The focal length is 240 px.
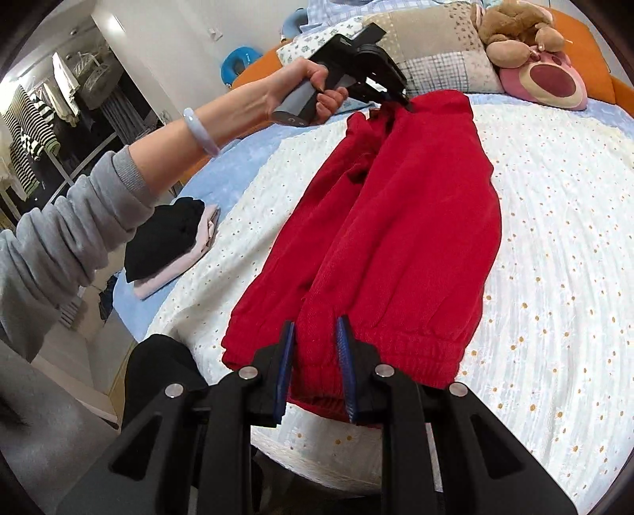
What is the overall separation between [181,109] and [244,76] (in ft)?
1.645

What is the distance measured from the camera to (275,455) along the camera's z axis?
0.187 metres

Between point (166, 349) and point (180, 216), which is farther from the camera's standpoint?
point (180, 216)

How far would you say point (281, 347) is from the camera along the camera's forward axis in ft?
0.313

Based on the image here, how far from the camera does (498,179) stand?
272 millimetres

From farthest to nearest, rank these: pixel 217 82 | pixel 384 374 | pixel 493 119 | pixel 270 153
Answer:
pixel 217 82 > pixel 270 153 > pixel 493 119 > pixel 384 374

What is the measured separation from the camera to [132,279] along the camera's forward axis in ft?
1.688

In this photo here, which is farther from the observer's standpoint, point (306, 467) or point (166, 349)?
point (166, 349)

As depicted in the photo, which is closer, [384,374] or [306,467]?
[384,374]

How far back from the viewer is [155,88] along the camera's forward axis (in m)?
1.030

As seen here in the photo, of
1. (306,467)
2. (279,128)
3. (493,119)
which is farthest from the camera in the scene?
(279,128)

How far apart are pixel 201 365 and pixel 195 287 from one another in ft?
0.659

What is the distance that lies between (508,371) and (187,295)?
0.537 metres

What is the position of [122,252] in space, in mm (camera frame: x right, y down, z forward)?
(-2124, -104, 2045)

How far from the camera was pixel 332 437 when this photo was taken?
181 mm

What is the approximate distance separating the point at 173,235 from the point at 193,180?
708mm

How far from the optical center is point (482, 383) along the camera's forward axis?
0.505ft

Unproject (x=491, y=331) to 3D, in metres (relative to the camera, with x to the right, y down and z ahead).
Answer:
(0.163, 0.064, 0.178)

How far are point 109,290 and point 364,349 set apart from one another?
111.21 inches

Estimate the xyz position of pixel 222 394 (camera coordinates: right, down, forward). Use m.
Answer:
(-0.029, 0.041, 0.064)

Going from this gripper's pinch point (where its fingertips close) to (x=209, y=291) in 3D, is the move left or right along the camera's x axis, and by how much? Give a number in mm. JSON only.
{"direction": "left", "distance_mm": 201}

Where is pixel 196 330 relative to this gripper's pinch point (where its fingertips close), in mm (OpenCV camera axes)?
(-205, 79, 238)

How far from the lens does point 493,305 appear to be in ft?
0.628

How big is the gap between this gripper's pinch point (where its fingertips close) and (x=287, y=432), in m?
0.157

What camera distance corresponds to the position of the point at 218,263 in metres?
0.486

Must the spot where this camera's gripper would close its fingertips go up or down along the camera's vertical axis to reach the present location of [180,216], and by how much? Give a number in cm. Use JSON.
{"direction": "up", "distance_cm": 15.1}

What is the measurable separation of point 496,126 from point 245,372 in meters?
0.607
